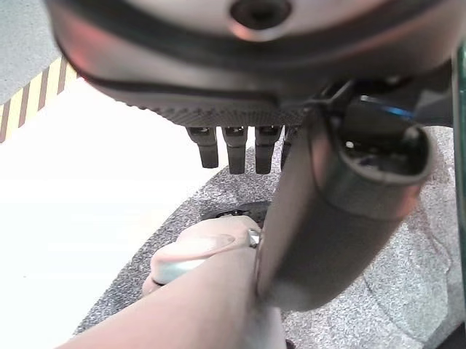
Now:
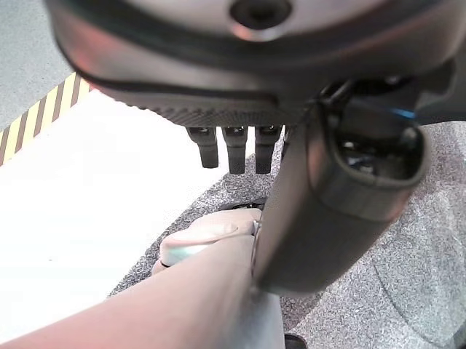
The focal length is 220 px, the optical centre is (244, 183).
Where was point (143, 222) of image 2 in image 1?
[123, 232]
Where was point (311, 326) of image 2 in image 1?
[299, 329]
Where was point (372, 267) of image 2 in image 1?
hidden
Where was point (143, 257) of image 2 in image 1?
[125, 269]
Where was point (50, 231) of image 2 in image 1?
[23, 246]
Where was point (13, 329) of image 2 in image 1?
out of view
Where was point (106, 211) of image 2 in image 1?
[83, 223]
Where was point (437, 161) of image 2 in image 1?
hidden
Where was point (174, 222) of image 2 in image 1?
[156, 232]
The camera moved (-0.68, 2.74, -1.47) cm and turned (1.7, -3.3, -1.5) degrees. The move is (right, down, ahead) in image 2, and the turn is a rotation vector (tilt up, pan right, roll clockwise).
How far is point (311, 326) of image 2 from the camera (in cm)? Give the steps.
Match in image 1: (299, 329)
Lens distortion: small
Corrected for the turn = (299, 329) rotated by (-1.7, 3.3, 1.5) degrees = (310, 343)
Parallax in y = 343 - 326 = 17 px
Pixels from centre = 343 - 183 = 160 px
Depth = (focal length * move down - pixels from centre * move ahead) / parallax = (220 * 2.74 - 160 * (-1.47)) / 17 = (602.8 - (-235.2)) / 17 = 838 / 17 = 49.3 cm
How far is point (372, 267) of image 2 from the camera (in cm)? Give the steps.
Match in image 1: hidden, so can't triangulate
Estimated depth ≈ 50.5 cm
